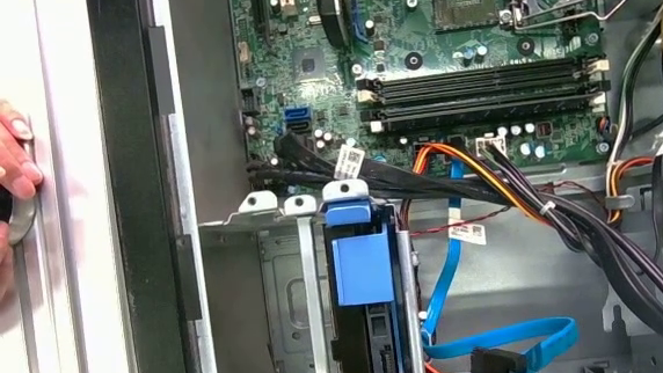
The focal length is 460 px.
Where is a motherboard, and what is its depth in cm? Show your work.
Pixel: (379, 59)
Opposite edges: (238, 67), (607, 67)
Apparent size = 607 − 238 = 369 px
Actual size ≈ 24.5 cm
Distance from the camera = focal length × actual size ÷ apparent size = 460 × 24.5 ÷ 369 = 30.5 cm
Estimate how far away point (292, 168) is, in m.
0.28
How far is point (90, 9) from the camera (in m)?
0.16
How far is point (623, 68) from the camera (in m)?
0.31
